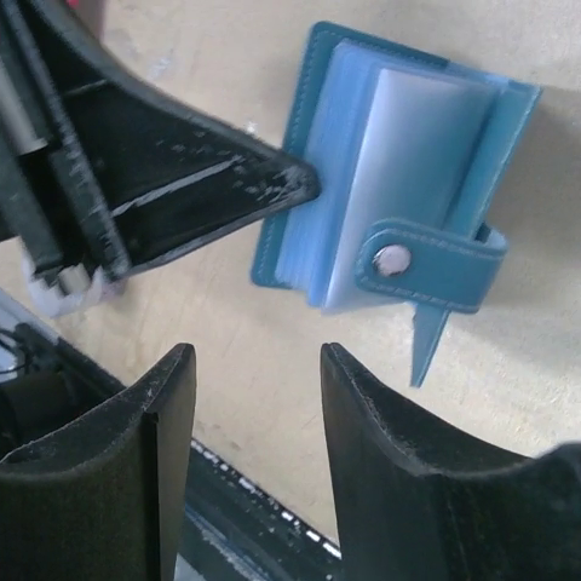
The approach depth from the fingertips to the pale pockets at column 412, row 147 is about 2.7 inches.
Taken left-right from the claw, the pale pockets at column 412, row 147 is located 2.1 inches to the right.
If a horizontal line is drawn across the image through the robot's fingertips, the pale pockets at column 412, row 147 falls above it.
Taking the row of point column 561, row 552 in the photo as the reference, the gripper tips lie above it.
